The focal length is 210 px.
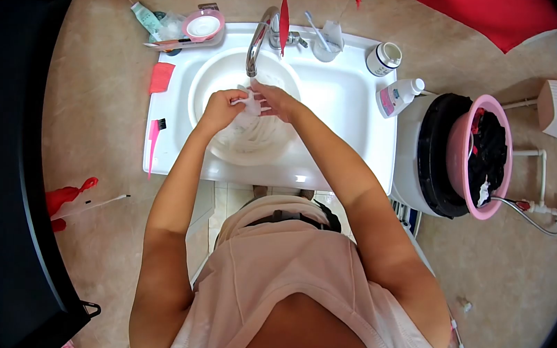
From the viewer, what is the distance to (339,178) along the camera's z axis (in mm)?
369

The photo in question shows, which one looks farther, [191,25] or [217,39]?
[217,39]

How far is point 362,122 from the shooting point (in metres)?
0.635

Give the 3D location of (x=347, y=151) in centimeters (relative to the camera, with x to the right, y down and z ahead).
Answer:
(12.7, -4.1, 37.4)

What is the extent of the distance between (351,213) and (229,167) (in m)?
0.390

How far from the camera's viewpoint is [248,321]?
0.663ft

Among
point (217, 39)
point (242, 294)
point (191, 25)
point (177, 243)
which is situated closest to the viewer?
point (242, 294)

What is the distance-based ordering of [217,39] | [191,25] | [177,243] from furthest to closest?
[217,39]
[191,25]
[177,243]

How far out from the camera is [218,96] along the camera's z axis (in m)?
0.401

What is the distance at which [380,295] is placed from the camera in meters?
0.196

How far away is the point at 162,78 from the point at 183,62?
0.087 m

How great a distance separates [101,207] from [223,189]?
102.8 cm

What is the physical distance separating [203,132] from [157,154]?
12.58 inches

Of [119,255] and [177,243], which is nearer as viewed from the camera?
[177,243]

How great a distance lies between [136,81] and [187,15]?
0.252 meters

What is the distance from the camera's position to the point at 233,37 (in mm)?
572

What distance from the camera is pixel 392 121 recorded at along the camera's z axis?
59.1 centimetres

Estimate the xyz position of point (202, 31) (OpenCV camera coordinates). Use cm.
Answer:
(-20.2, -38.1, 44.8)

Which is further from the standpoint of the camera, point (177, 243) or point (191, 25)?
point (191, 25)

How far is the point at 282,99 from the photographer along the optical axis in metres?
0.430

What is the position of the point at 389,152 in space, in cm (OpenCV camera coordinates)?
(35.3, -6.3, 60.6)

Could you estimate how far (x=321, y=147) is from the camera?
39.5 centimetres

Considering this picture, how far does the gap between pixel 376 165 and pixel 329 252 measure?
42.3cm
